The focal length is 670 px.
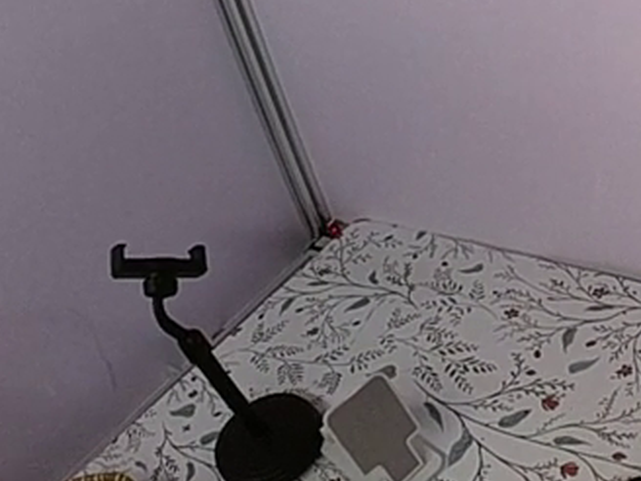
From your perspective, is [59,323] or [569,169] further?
[59,323]

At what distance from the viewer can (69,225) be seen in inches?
28.03

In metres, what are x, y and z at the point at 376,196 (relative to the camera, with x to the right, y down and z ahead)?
(0.072, -0.056, 0.854)

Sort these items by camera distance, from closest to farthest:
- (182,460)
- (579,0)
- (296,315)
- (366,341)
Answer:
(579,0), (182,460), (366,341), (296,315)

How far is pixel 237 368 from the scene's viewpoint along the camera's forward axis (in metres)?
0.738

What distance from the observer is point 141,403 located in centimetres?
81.0

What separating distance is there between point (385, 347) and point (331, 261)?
190 millimetres

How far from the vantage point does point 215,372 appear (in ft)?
1.849

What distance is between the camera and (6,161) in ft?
2.120

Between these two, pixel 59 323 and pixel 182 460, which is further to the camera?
pixel 59 323

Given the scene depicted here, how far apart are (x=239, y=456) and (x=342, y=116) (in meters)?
0.416

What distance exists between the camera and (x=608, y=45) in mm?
503

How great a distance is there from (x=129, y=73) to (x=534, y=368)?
1.753 ft

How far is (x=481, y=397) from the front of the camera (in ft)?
1.911

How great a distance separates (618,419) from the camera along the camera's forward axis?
50.4cm

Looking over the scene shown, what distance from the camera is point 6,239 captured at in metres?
0.662

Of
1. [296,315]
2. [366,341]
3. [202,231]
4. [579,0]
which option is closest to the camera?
[579,0]

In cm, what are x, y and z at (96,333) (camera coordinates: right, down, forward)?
(-26.5, 11.0, 75.5)

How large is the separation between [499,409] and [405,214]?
13.01 inches

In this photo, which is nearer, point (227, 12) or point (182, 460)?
point (182, 460)

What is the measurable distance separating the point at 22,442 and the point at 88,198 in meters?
0.294

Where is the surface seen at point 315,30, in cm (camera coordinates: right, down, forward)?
(-0.9, -23.9, 73.6)

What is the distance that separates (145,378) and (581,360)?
521 mm
